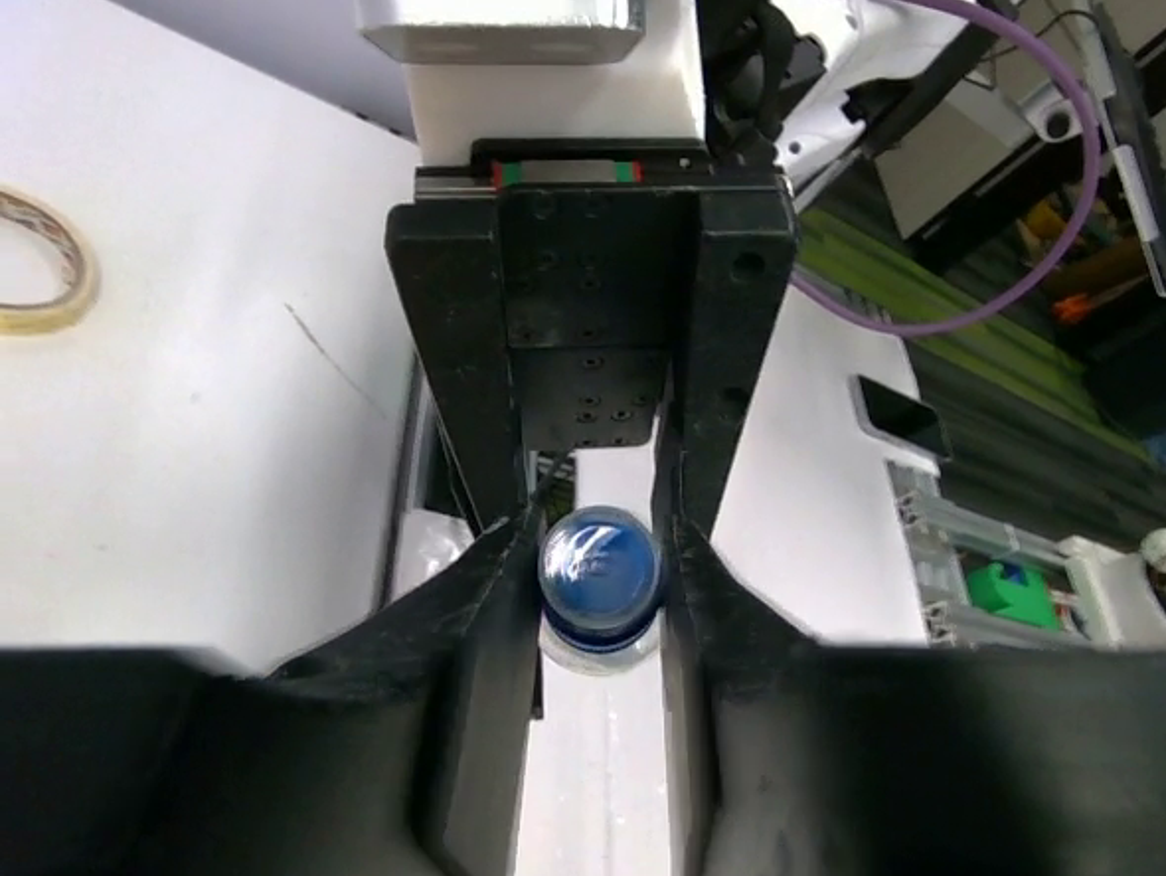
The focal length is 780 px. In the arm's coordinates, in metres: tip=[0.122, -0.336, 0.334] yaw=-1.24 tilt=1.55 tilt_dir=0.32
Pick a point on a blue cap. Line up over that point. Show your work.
Blue cap: pixel (599, 554)
Spot straight below the gripper: (257, 824)
Gap right in the picture ≈ -0.015 m (measured in the arm's xy plane; from this camera angle, the point appears right of the landing spot)
Gap up in the picture ≈ -0.023 m (measured in the arm's xy plane; from this camera angle, the point appears above the landing spot)
Picture right, in the arm's axes = (cos(yaw), sin(yaw)) = (cos(-1.24), sin(-1.24)) = (0.325, -0.946)
Picture up, in the arm's axes = (-sin(yaw), cos(yaw)) = (0.946, 0.325)
Move = gap right * picture right + gap up * picture up = -0.015 * (0.325, -0.946) + (-0.023) * (0.946, 0.325) = (-0.027, 0.007) m
Goal = tip + move = (0.122, -0.336) + (-0.027, 0.007) = (0.095, -0.329) m
Length of the move = sqrt((-0.027)^2 + 0.007^2) = 0.028 m
Lined up before moving (within 0.02 m)? 0.028 >= 0.02, so no
